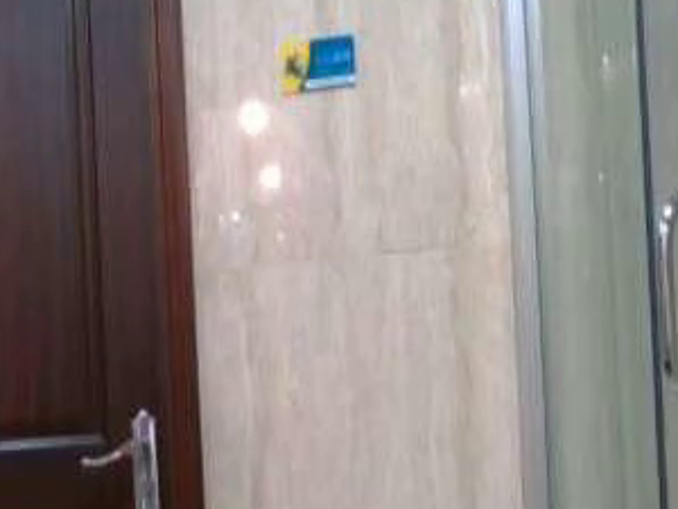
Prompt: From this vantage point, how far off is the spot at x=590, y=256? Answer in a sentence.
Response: I'd say 3.9 feet.

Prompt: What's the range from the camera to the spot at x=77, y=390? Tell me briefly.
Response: Estimated at 4.1 feet.

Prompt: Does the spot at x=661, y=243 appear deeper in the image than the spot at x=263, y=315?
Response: no

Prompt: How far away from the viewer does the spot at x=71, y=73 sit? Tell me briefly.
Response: Estimated at 4.4 feet.

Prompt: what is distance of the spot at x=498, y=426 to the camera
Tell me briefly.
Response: Estimated at 4.0 feet.

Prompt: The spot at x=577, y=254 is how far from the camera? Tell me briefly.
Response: Looks like 3.9 feet.

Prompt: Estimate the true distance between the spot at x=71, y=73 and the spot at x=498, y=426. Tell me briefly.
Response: Around 2.9 feet.

